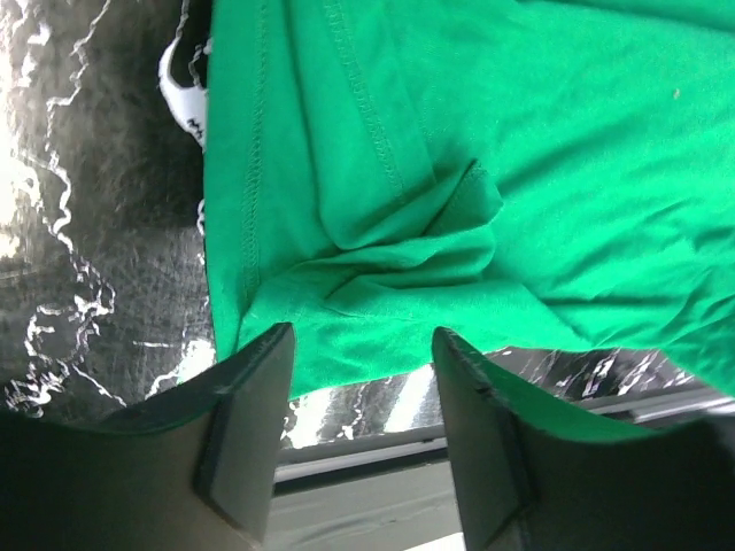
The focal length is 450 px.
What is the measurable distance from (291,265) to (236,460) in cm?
10.3

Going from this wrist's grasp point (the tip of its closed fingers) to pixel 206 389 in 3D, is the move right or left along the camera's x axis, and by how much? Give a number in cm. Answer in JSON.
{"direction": "left", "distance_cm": 3.1}

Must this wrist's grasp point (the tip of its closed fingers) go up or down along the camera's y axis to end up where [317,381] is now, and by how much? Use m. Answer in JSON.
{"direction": "down", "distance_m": 0.030}

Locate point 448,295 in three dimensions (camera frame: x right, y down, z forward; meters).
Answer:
(0.035, 0.007, 0.196)

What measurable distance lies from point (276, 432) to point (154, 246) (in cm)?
8.3

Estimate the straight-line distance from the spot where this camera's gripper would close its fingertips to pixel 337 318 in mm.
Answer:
36

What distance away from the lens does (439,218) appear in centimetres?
18.6

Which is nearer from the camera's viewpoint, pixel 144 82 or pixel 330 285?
pixel 144 82

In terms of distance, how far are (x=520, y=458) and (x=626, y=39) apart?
18.3cm

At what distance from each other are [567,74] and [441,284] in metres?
0.102

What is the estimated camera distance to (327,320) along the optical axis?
184mm

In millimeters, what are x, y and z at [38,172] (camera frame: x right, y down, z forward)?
(-100, -32, 134)

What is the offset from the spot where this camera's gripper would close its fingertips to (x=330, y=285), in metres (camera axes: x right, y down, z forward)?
(-0.014, -0.017, 0.034)

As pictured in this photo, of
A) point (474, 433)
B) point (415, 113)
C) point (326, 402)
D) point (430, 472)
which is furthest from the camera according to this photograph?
point (430, 472)

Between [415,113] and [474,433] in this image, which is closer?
[474,433]

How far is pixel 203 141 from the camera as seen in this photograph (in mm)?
149

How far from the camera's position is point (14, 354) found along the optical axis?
160 mm

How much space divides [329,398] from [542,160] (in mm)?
165

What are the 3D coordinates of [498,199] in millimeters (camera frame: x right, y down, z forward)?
(52, -32, 178)

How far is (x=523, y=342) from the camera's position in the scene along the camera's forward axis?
0.845 feet

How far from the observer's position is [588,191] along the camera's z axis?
0.232 metres

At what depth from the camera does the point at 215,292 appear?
0.588 feet

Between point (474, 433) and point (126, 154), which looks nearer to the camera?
point (474, 433)

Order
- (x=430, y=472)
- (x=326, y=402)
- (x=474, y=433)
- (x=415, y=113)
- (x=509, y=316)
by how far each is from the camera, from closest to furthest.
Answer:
(x=474, y=433)
(x=415, y=113)
(x=509, y=316)
(x=326, y=402)
(x=430, y=472)

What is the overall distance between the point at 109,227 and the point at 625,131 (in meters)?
0.226

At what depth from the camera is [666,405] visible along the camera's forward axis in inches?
20.10

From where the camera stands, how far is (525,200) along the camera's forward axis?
0.219m
